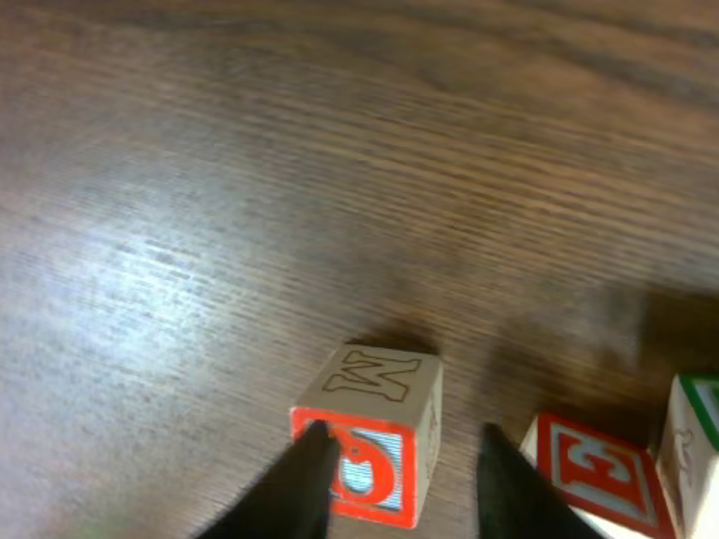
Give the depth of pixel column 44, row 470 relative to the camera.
8.1 in.

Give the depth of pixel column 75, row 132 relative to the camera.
5.7 in.

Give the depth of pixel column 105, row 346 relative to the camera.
6.7 in.

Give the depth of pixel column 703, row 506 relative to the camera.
3.4 in.

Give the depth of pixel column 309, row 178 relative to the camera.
4.9 in.

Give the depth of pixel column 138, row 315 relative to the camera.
6.3 in.

